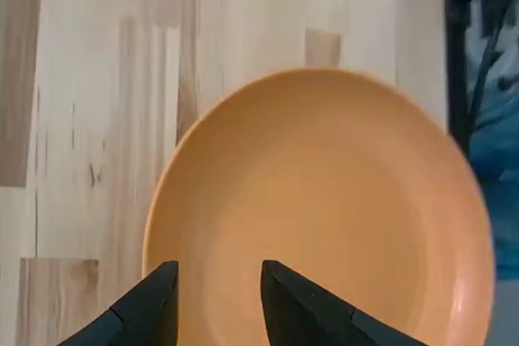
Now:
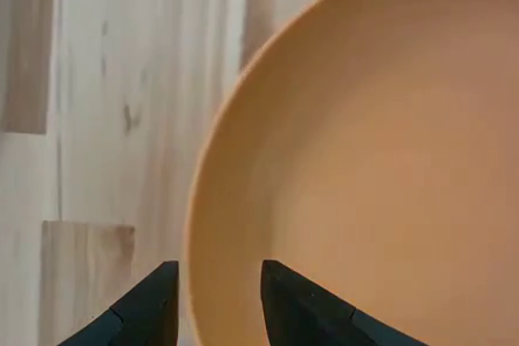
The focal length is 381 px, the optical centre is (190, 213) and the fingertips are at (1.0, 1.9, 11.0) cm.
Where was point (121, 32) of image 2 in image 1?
[86, 111]
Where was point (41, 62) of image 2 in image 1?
[23, 132]
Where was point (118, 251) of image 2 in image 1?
[85, 281]
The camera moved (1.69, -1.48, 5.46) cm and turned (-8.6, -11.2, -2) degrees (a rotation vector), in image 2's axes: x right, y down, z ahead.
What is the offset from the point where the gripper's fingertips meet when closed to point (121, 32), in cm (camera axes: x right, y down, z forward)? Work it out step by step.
In image 1: (86, 111)
Lens distortion: small
With the camera's turn undone = (86, 111) rotated by (8.6, 11.2, 2) degrees = (164, 49)
Disparity in x = 164 - 121 = 43 px
Pixels from centre = 164 - 190 = -26 px
Depth = (focal length * move right - pixels from centre * move ahead) / disparity = (381 * 1.69 - (-26) * 5.46) / 43 = (643.89 - (-141.96)) / 43 = 785.85 / 43 = 18.3 cm
Right of the camera = (x - centre x) * depth / focal length = (121 - 190) * 18.3 / 381 = -3.3 cm
Down from the camera = (y - centre y) * depth / focal length = (32 - 213) * 18.3 / 381 = -8.7 cm
From the fingertips = (right, down, depth) - fingertips = (-3.3, -8.7, 18.3) - (1.0, 1.9, 11.0) = (-4.3, -10.6, 7.3) cm
Would the fingertips close on that exact spot? no
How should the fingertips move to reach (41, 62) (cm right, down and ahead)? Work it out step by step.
In image 1: (23, 132)
Lens distortion: small
With the camera's turn undone = (23, 132) rotated by (8.6, 11.2, 2) degrees = (104, 72)
Disparity in x = 104 - 41 = 63 px
Pixels from centre = 104 - 190 = -86 px
Depth = (focal length * move right - pixels from centre * move ahead) / disparity = (381 * 1.69 - (-86) * 5.46) / 63 = (643.89 - (-469.56)) / 63 = 1113.45 / 63 = 17.7 cm
Right of the camera = (x - centre x) * depth / focal length = (41 - 190) * 17.7 / 381 = -6.9 cm
Down from the camera = (y - centre y) * depth / focal length = (62 - 213) * 17.7 / 381 = -7.0 cm
From the fingertips = (right, down, depth) - fingertips = (-6.9, -7.0, 17.7) - (1.0, 1.9, 11.0) = (-7.9, -8.9, 6.7) cm
Would the fingertips close on that exact spot? no
